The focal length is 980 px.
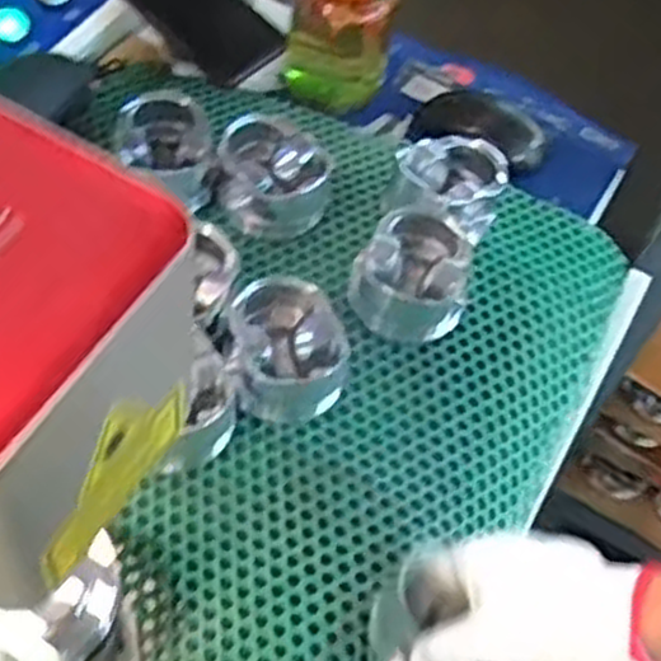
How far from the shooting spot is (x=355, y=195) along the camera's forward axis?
2.589 feet

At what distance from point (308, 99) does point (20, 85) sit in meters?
0.25

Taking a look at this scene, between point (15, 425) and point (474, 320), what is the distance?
1.750 feet

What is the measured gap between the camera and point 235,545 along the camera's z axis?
0.60 m

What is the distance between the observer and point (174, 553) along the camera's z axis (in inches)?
23.47

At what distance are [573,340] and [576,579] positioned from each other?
0.31 m

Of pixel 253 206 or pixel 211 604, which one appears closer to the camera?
pixel 211 604

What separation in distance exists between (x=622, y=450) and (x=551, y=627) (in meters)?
0.79

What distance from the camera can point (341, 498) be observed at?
631 mm

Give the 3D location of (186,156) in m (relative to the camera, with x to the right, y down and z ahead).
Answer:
(-0.108, -0.129, 0.727)

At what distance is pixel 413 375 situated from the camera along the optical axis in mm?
698

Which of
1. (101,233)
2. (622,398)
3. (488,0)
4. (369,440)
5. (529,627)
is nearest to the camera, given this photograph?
(101,233)

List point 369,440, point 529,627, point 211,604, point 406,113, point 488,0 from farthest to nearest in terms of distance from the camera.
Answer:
point 488,0 → point 406,113 → point 369,440 → point 211,604 → point 529,627

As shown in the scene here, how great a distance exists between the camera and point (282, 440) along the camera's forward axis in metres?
0.65

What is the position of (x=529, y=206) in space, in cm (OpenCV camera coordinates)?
(16.0, -10.1, 81.0)

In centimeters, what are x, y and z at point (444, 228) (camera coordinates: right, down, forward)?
(8.1, -7.4, 71.4)

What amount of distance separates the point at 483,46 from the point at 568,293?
1371 mm

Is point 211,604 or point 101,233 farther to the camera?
point 211,604

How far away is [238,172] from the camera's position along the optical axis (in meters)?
0.72

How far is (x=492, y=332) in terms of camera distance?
0.73 m

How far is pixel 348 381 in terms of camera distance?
687 millimetres

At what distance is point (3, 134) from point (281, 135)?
49.7 centimetres

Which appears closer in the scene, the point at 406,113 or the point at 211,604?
the point at 211,604
